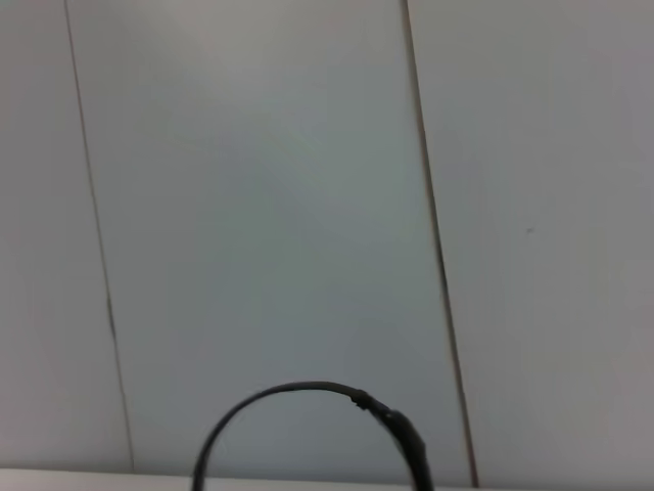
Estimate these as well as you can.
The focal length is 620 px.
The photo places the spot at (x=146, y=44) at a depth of sixty-six centimetres.
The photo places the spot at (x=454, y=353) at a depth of fifty-five centimetres.
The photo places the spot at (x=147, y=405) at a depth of seventy-one centimetres.
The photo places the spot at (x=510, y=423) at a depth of fifty-three centimetres.
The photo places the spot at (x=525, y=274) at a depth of fifty-one centimetres.
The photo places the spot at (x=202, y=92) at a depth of sixty-four centimetres.
